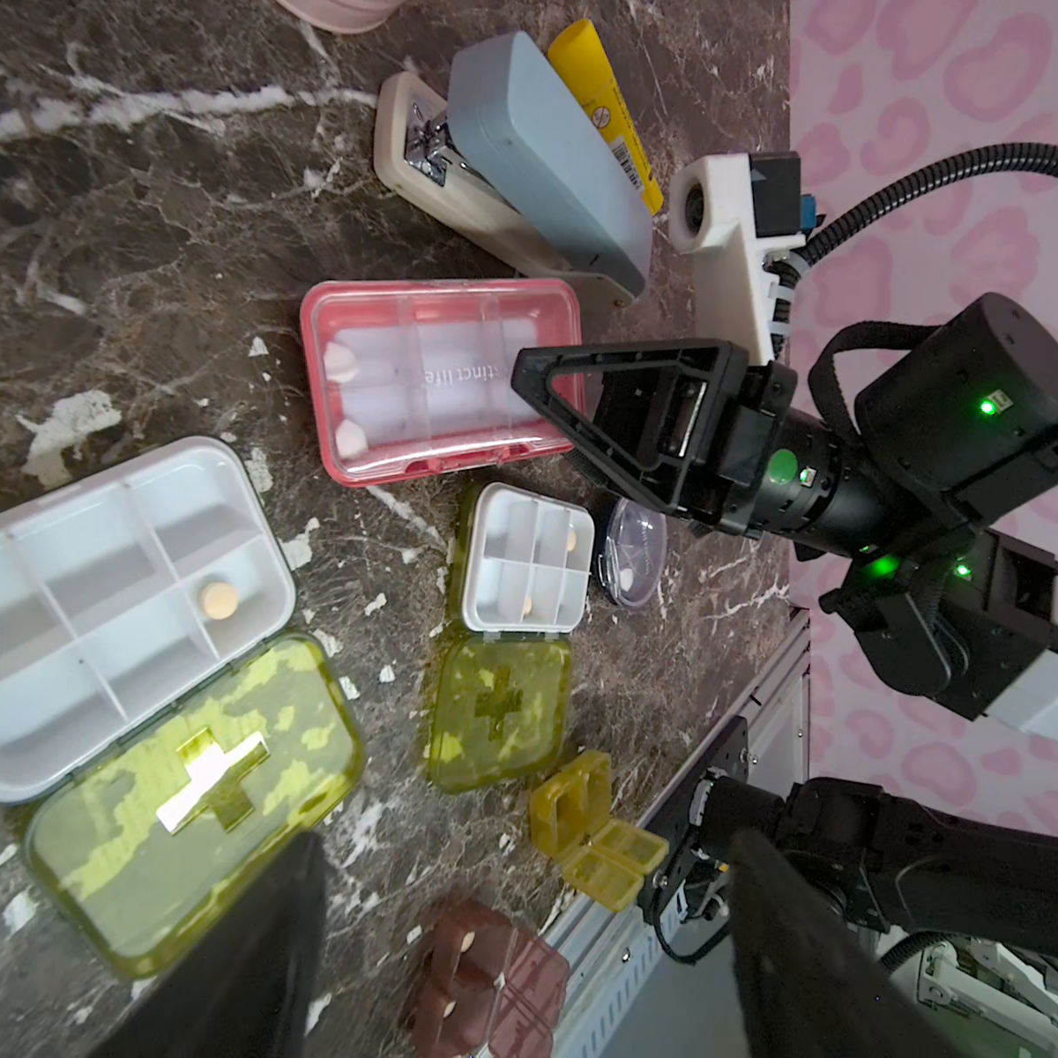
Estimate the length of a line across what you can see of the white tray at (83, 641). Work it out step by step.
Actual size ≈ 6.4 cm
Opposite edges: (15, 508), (156, 712)
Size in pixels = √((156 − 15)² + (712 − 508)²) = 248 px
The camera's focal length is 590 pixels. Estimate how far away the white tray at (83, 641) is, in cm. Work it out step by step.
Depth = focal length × actual size / size in pixels = 590 × 6.4 / 248 = 15.2 cm
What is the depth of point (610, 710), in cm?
40.5
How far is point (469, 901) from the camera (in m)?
0.312
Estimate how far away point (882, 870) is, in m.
0.382
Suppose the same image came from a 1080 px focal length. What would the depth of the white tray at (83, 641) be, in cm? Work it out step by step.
Depth = focal length × actual size / size in pixels = 1080 × 6.4 / 248 = 27.9 cm
